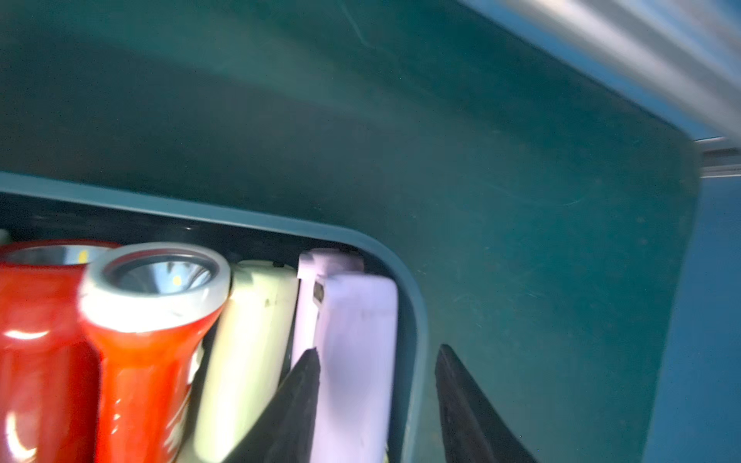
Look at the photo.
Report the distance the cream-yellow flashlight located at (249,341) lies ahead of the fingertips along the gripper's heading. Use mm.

Approx. 32 mm

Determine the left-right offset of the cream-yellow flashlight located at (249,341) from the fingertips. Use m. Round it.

Left by 0.06 m

